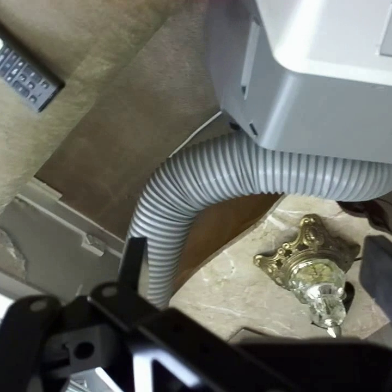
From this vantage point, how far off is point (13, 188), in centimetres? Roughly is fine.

around 67 cm

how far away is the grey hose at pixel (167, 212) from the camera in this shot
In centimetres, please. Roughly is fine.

around 81 cm

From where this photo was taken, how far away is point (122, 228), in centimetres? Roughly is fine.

around 157 cm

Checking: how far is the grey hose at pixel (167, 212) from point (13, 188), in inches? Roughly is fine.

around 12 in

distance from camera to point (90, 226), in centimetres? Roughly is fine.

around 148 cm

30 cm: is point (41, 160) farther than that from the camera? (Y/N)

Y

